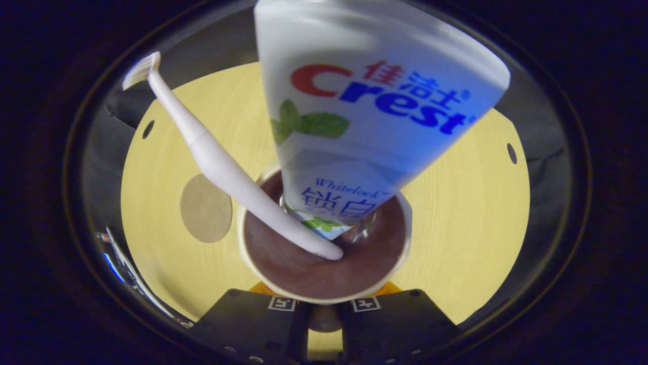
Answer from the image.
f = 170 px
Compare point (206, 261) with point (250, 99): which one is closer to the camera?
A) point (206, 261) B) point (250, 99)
A

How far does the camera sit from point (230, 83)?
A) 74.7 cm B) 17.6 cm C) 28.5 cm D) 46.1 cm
C

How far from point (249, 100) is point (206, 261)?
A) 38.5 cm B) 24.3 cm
A

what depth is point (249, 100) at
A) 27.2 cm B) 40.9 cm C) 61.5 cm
A

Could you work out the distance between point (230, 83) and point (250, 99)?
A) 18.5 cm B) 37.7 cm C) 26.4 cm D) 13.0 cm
D

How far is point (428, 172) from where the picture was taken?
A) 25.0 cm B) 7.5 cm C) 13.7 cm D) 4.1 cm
A

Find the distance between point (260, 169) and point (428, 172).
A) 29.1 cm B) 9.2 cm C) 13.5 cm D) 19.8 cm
A

